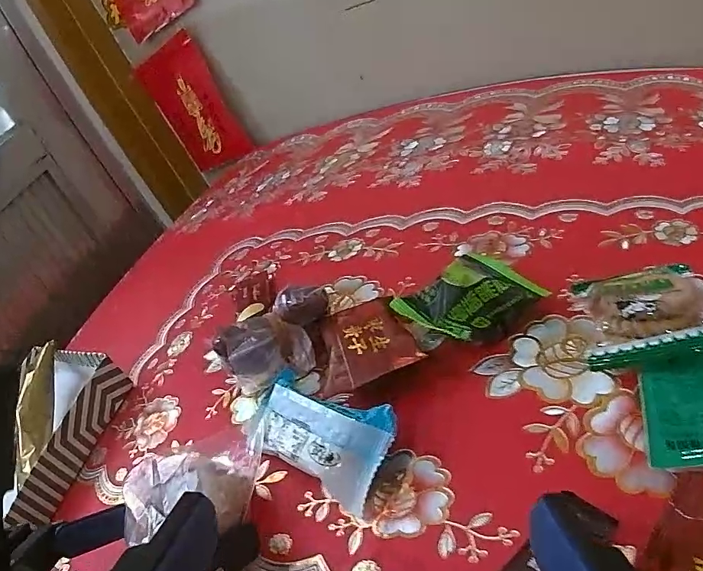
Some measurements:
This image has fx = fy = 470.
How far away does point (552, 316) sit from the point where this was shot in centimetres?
22.6 cm

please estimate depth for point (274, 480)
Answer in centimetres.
22.0 cm

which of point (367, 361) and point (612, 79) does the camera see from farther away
point (612, 79)

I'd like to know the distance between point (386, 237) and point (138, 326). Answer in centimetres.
26.5 cm

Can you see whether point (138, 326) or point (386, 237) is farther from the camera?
point (138, 326)

